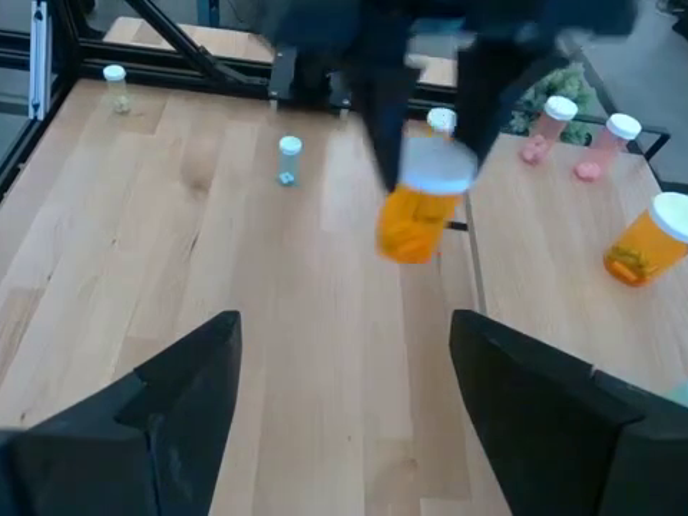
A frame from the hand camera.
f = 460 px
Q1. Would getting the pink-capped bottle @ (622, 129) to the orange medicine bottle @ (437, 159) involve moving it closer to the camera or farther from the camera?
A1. closer

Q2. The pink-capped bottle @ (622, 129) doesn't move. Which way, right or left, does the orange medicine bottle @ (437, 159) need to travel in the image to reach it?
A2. right

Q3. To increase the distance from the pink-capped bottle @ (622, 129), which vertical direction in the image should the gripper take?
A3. down

